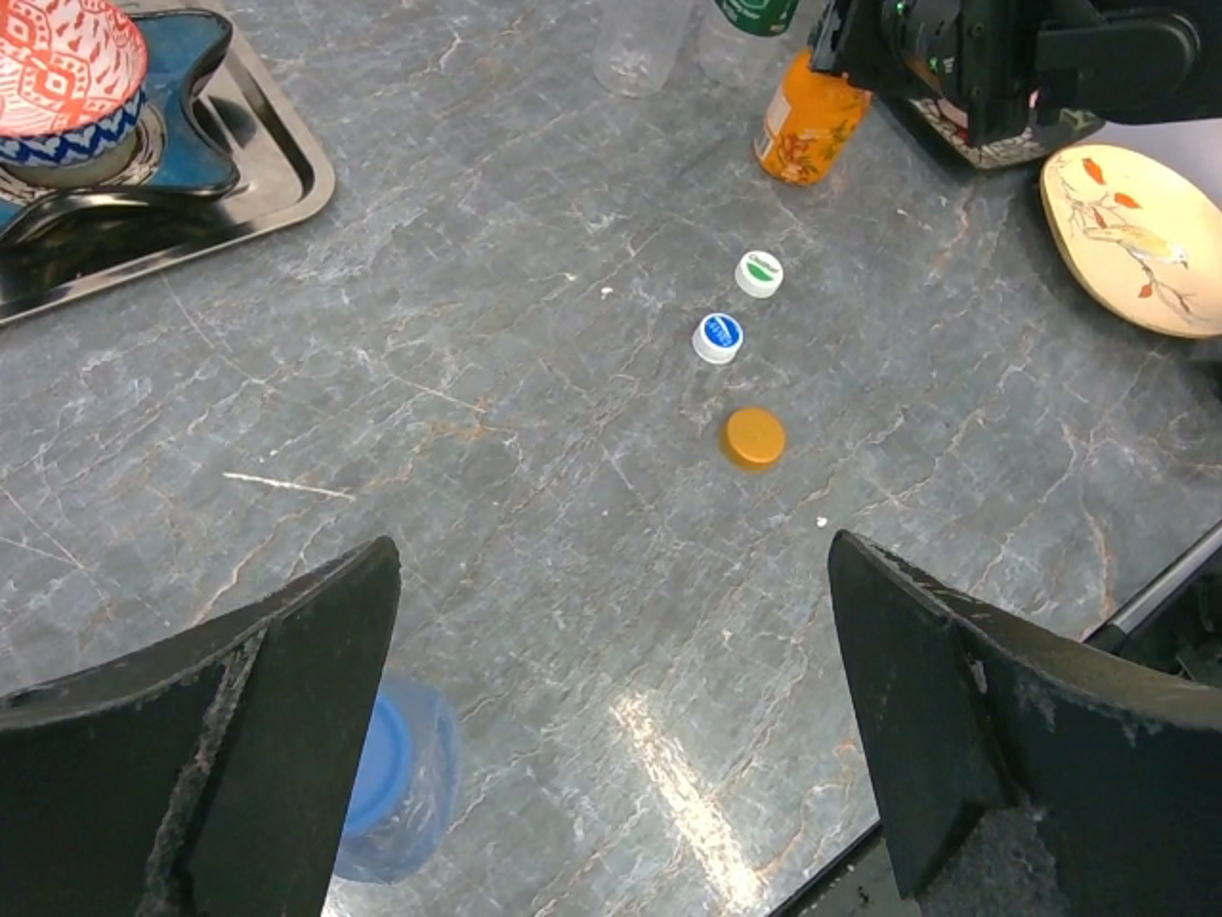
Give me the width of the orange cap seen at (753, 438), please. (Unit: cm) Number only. 4.0
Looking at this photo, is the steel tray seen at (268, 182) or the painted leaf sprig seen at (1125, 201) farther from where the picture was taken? painted leaf sprig
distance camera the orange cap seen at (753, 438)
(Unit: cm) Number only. 46.3
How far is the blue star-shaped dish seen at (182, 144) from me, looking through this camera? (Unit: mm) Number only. 425
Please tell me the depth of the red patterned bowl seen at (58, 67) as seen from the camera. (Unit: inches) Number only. 17.0
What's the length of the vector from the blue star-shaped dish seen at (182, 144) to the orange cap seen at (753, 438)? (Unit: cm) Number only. 37.5
